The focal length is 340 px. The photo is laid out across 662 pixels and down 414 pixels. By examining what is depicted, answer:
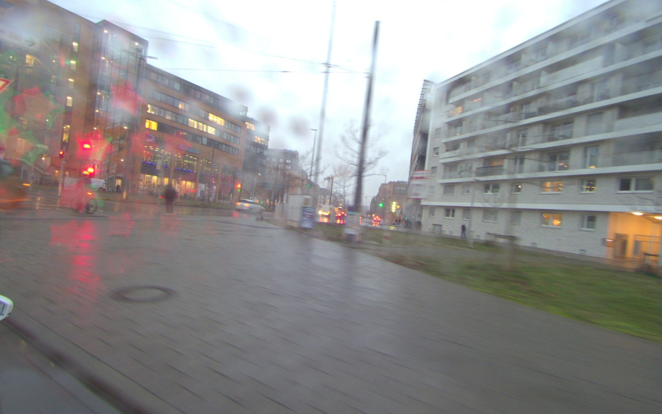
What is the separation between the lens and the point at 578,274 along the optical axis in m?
12.7

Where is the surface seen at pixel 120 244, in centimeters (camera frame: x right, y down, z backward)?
(-489, 64, -786)

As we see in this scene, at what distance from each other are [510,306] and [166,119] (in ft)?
274

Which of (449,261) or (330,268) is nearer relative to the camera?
(330,268)

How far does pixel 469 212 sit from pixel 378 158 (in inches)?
1195

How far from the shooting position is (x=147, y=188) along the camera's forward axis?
74.1 meters

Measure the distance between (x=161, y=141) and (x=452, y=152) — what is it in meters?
78.8

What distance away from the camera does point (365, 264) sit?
872 centimetres

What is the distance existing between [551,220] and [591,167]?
6.17 metres

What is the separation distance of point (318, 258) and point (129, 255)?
4213 millimetres

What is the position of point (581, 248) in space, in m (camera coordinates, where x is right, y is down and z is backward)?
(22.02, 2.73, -30.06)

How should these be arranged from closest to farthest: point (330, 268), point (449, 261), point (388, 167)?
point (330, 268) → point (449, 261) → point (388, 167)

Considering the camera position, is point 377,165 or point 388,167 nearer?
point 377,165

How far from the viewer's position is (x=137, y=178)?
71.8 meters

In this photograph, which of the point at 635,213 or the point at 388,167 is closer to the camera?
the point at 388,167

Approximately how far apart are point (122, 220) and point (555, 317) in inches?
566

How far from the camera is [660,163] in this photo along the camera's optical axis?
80.3 feet

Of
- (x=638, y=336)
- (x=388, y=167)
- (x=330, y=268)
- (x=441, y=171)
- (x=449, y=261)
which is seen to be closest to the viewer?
(x=638, y=336)

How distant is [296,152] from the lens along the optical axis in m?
25.8

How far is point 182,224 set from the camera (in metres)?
14.7

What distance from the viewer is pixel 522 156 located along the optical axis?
932 centimetres

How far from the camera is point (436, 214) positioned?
49.3 metres

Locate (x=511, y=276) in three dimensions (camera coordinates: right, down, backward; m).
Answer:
(4.71, 1.53, -8.94)
